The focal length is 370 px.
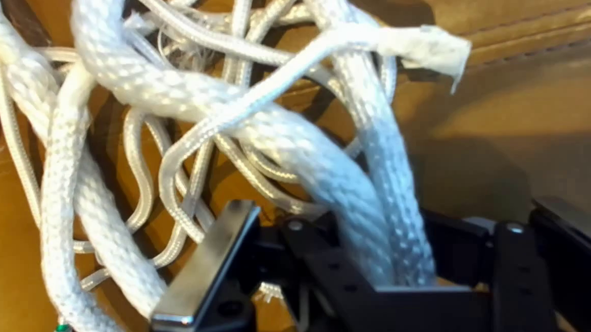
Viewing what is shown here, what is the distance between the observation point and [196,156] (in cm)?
17.2

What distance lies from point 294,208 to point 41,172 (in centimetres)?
13.5

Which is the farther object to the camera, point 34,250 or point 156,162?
point 34,250

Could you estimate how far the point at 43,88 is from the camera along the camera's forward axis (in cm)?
16.7

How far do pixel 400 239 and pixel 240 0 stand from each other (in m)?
0.110

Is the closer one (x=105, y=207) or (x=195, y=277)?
(x=195, y=277)

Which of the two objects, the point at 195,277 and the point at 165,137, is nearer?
the point at 195,277

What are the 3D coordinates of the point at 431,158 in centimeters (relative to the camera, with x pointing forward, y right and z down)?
(15.2, 5.6, -0.3)

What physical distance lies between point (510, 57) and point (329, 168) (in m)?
0.080

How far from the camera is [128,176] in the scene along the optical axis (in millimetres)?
189

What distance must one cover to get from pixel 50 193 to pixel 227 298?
114 mm

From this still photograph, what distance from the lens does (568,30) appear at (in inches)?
5.14

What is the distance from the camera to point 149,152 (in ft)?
0.595

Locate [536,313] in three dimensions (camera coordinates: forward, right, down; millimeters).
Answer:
(76, 50, 31)

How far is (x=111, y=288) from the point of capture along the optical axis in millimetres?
205

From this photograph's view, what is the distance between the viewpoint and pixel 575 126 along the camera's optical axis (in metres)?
0.137

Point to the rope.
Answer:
(285, 141)

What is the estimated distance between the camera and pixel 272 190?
0.165 m
